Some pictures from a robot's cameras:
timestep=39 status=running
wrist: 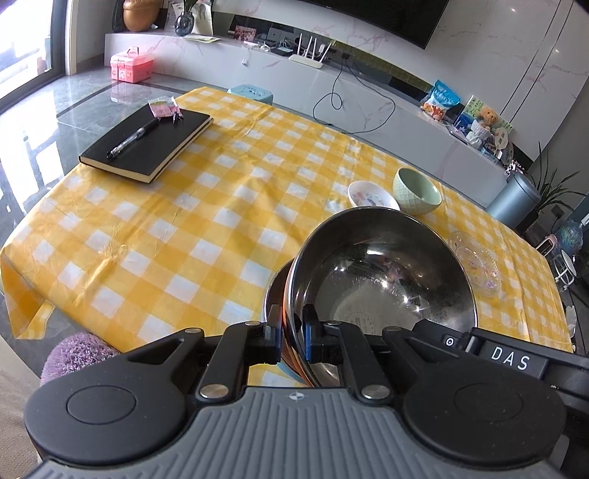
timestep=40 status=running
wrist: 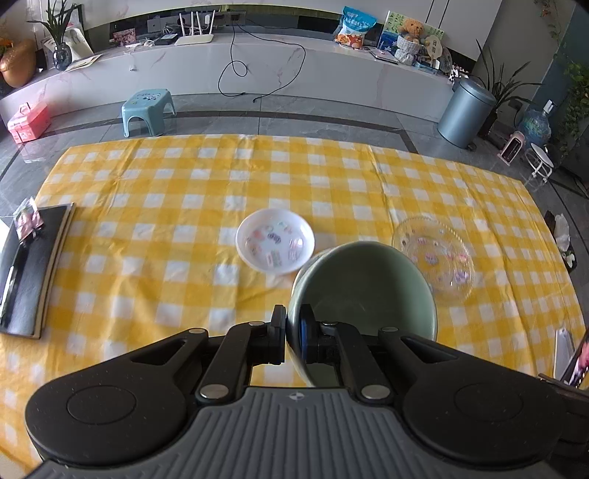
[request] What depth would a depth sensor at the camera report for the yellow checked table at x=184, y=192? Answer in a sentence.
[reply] The camera's distance to the yellow checked table at x=184, y=192 comes out to 37.5 cm.
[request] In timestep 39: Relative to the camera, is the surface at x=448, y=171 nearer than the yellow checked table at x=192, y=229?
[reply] no
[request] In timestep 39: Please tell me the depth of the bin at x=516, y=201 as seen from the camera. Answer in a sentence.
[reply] Measured from the camera, the bin at x=516, y=201 is 126.1 cm away.
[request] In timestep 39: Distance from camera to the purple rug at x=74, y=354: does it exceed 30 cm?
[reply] no
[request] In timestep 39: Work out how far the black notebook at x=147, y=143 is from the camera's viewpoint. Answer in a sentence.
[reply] The range from the camera to the black notebook at x=147, y=143 is 34.9 cm.
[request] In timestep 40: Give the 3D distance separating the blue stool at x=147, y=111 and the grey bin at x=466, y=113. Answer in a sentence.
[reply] Measured point to point, the blue stool at x=147, y=111 and the grey bin at x=466, y=113 are 160.0 cm apart.
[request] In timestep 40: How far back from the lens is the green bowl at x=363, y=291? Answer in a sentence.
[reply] Seen from the camera, the green bowl at x=363, y=291 lies at a depth of 17.3 cm.
